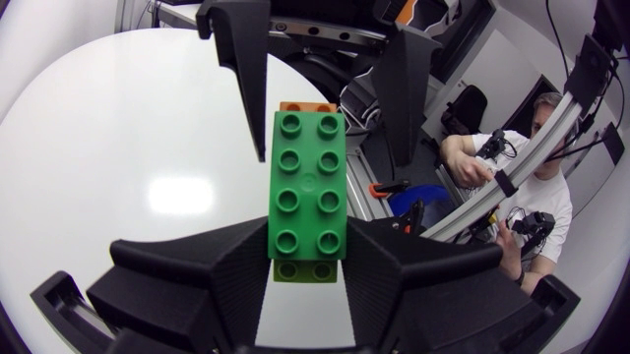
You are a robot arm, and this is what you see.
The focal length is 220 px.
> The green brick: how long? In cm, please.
6.4 cm.
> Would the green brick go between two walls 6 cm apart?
Yes.
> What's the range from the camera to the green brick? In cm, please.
9.2 cm.
